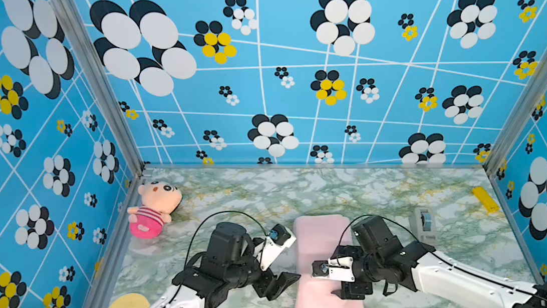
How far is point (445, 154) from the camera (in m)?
1.234
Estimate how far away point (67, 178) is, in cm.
90.4
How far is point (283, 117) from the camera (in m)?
1.131
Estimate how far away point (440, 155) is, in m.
1.235
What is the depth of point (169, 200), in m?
1.062
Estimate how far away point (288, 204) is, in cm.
113.0
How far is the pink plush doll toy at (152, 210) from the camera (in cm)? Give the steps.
Physical size ≈ 17.6 cm
Endpoints: (138, 238), (166, 181)
Size in pixels = √((166 − 138)² + (238 − 181)²) = 64 px
Focal length ≈ 370 px
Depth = focal length × physical size ÷ size in pixels = 370 × 17.6 ÷ 64 = 101.8 cm
